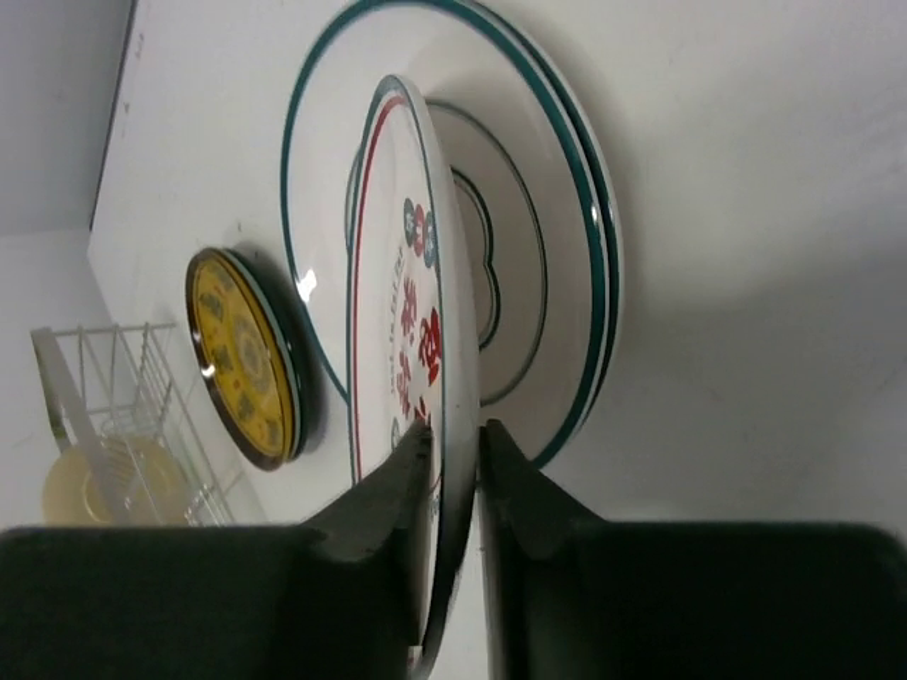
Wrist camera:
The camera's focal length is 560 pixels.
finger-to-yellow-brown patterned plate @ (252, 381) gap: 27 cm
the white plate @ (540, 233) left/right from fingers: right: 3 cm
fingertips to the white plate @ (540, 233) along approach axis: 7 cm
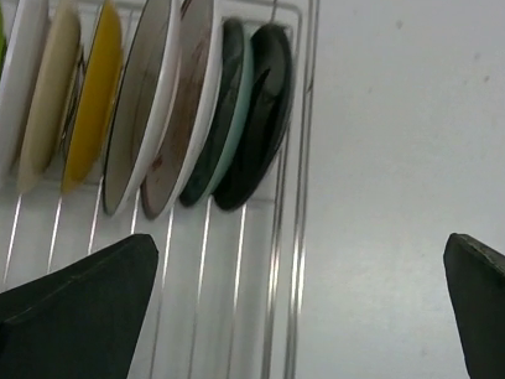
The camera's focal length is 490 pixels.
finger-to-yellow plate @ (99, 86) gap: 21 cm
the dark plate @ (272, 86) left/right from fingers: left: 2 cm
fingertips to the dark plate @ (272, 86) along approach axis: 17 cm
